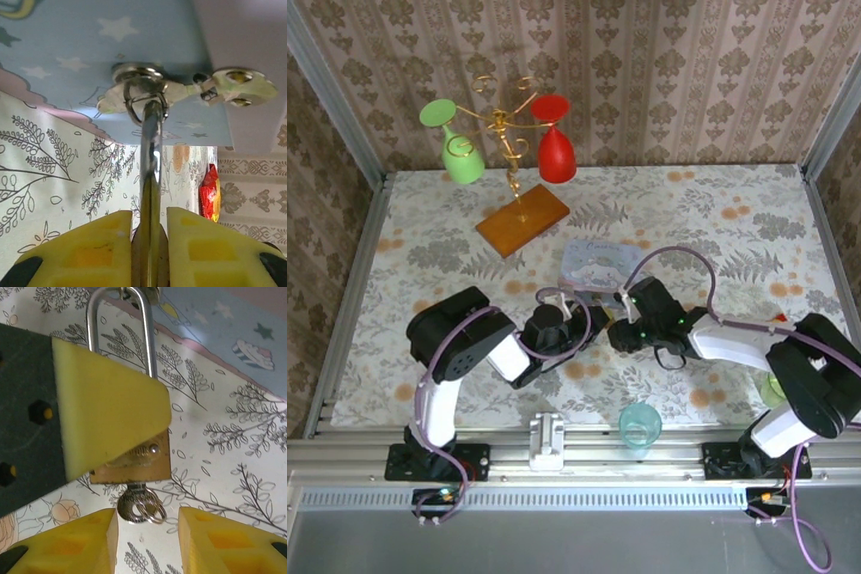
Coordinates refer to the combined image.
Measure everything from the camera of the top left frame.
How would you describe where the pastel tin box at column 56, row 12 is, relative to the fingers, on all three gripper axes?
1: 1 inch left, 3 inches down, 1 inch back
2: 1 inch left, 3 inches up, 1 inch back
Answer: 2: 1 inch left, 3 inches up, 1 inch back
